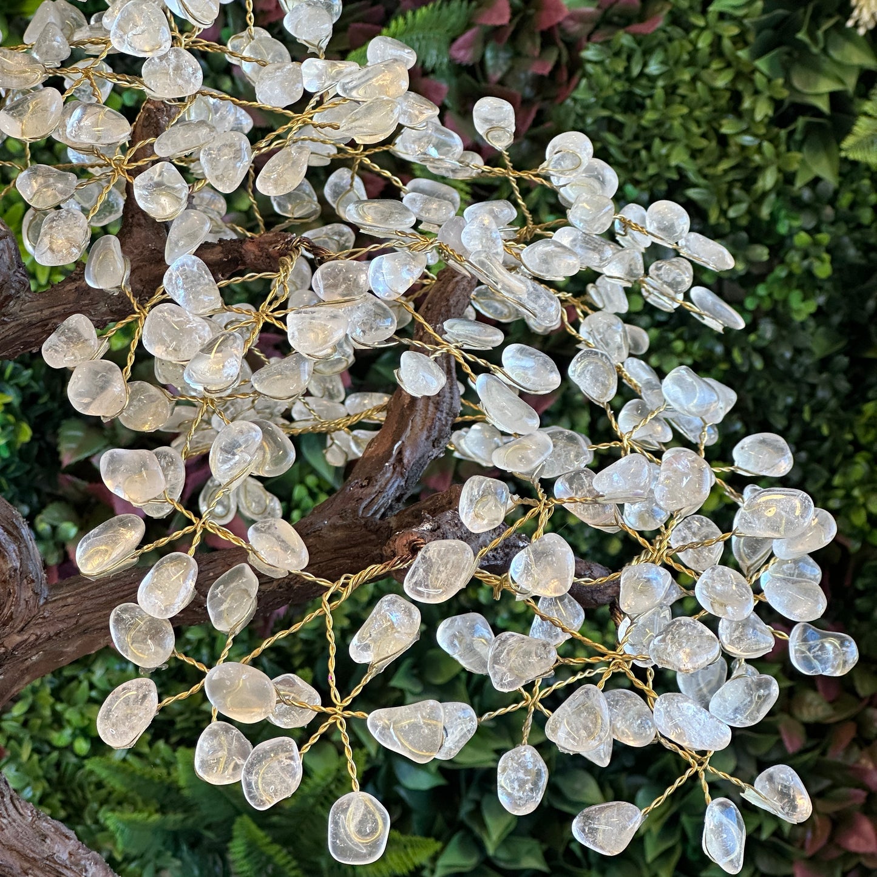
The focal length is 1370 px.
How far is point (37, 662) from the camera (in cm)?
42.0
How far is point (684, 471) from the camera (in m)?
0.386
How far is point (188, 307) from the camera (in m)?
0.392
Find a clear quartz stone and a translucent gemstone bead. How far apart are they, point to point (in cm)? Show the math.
Clear quartz stone: at (409, 729), depth: about 36.5 cm
Translucent gemstone bead: at (689, 723), depth: about 36.9 cm
Difference across the image: about 7.5 cm
Depth difference = 36.9 - 36.5 = 0.4 cm
Straight-line distance = sqrt(difference across the image^2 + depth difference^2) = sqrt(7.5^2 + 0.4^2) = 7.5 cm
